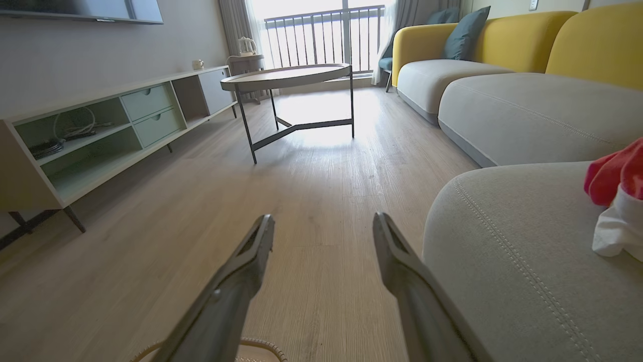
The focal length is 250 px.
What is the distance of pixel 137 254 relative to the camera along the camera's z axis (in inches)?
35.06

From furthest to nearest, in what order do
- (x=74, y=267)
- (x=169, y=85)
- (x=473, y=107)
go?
(x=169, y=85)
(x=473, y=107)
(x=74, y=267)

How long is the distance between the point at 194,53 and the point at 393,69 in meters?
2.013

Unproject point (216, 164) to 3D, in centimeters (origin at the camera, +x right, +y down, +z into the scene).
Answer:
(-64.7, -9.1, 153.5)

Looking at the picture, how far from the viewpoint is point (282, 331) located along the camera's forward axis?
586mm

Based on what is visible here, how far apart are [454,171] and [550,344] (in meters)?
1.002

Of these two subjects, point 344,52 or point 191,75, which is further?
point 344,52

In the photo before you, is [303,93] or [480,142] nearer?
[480,142]

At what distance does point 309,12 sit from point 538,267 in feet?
11.733

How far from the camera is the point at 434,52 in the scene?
232.7 centimetres

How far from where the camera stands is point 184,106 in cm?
196.6

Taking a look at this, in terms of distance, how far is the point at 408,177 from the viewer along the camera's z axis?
3.735 feet

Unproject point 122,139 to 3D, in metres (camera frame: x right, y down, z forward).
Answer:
(-1.121, -0.228, 1.375)

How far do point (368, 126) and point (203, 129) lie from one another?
1.545 metres

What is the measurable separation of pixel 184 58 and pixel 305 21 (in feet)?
5.378

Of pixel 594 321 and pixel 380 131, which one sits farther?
pixel 380 131

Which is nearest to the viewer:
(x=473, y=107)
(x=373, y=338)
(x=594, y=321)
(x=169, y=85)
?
(x=594, y=321)

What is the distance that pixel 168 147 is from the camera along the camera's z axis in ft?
6.092

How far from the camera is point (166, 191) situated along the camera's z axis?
1.307m

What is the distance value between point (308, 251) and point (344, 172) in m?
0.543

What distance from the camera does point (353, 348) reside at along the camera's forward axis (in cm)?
53.4

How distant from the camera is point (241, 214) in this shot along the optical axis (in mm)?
1034

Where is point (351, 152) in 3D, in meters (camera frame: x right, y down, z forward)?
(0.180, -0.156, 1.452)
